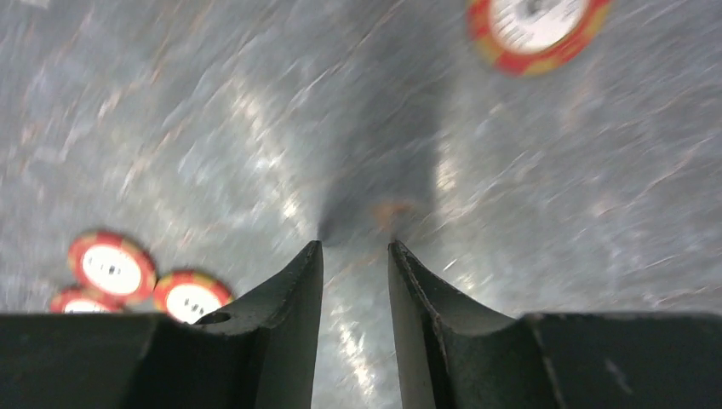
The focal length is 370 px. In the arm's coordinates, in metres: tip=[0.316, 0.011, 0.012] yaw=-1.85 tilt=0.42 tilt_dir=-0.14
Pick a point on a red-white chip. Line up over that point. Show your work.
Red-white chip: pixel (111, 266)
Spot straight below the gripper: (356, 240)
Offset right in the picture ≈ -0.111 m
Offset up in the picture ≈ -0.018 m
Picture right, in the arm's axes = (cos(yaw), sin(yaw)) = (cos(-1.85), sin(-1.85)) = (-0.276, -0.961)
Picture up, in the arm's axes = (-sin(yaw), cos(yaw)) = (0.961, -0.276)
Move = offset right × picture right + offset up × picture up = -0.111 × (-0.276, -0.961) + (-0.018) × (0.961, -0.276) = (0.013, 0.112) m
New position = tip + move = (0.316, 0.011) + (0.013, 0.112) = (0.329, 0.123) m
Length of the move = √(0.013² + 0.112²) = 0.113 m
Lined up before moving (within 0.02 m)? 0.113 ≥ 0.02, so no
